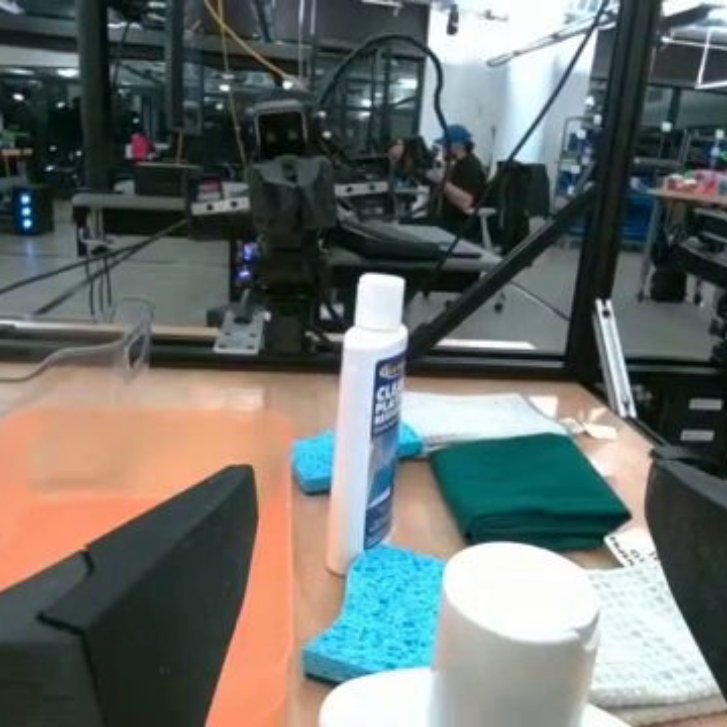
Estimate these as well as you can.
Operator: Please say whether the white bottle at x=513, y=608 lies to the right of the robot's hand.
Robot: yes
